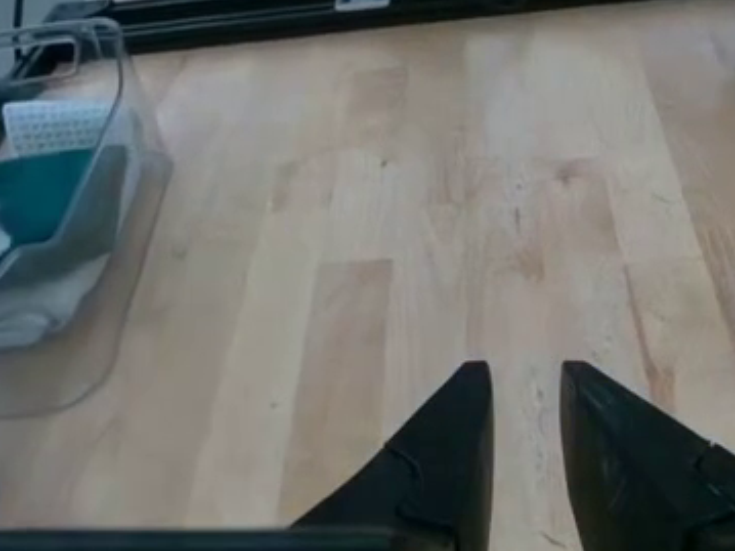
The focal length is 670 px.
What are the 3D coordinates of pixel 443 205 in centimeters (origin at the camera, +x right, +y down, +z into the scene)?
(5.2, -4.7, 44.1)

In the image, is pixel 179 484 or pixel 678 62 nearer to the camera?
pixel 179 484

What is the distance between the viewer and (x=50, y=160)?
0.478 meters

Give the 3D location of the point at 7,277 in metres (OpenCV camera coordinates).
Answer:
(-0.195, 0.001, 0.392)

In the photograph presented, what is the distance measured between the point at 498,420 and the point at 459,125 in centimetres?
24.6

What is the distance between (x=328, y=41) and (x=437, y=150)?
7.71 inches

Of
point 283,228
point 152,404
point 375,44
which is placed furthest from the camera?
point 375,44

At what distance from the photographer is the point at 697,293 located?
0.352 m

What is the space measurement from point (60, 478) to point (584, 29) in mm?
496

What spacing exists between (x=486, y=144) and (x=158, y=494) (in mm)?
305

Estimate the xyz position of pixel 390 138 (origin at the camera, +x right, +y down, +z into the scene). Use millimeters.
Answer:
(18, -103, 499)

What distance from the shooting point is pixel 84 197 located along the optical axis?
0.424 m

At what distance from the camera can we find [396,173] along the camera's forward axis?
0.473 m

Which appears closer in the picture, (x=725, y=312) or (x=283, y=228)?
(x=725, y=312)

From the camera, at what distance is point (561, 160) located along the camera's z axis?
0.445 meters

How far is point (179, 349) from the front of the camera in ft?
1.350

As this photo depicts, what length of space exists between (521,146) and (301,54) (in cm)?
24.2

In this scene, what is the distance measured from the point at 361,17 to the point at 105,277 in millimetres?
320

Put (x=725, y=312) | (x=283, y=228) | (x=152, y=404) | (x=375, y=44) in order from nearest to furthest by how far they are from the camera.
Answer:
(x=725, y=312), (x=152, y=404), (x=283, y=228), (x=375, y=44)

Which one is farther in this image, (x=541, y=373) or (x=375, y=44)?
(x=375, y=44)

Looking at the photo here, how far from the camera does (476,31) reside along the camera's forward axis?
571 millimetres

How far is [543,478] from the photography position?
308mm

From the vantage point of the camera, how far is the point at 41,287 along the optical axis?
1.348 ft
